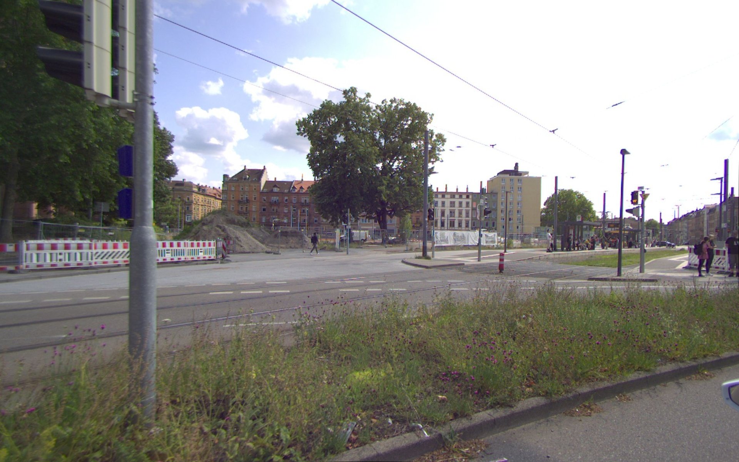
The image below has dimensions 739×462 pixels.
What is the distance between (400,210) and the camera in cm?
5984

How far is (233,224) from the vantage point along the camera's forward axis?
133 feet

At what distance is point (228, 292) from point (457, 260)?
510 inches

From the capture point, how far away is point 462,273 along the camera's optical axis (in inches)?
547

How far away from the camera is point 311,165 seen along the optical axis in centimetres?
5385

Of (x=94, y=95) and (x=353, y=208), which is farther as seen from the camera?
(x=353, y=208)

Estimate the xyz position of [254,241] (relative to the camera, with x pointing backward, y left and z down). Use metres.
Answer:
(-33.56, 10.39, 0.63)

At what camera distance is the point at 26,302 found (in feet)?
23.4

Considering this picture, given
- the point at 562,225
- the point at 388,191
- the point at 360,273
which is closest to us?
the point at 360,273

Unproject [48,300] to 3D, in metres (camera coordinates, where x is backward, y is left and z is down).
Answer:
(-7.48, 6.39, 1.25)

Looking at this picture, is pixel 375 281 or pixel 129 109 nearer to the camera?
pixel 129 109

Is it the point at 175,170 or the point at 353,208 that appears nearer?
the point at 175,170

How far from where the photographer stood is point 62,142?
22592 mm

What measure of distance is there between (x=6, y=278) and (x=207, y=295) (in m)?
8.10

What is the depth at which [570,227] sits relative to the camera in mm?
39143

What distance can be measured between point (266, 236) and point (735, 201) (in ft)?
200

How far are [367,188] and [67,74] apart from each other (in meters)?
50.4

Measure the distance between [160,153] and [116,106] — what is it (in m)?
44.8

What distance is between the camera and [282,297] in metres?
8.11

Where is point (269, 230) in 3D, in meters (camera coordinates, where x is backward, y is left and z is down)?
(-44.01, 11.95, -0.32)

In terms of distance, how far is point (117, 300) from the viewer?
7406mm

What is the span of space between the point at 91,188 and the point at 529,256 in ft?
111

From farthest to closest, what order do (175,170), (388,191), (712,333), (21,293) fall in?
(388,191), (175,170), (21,293), (712,333)
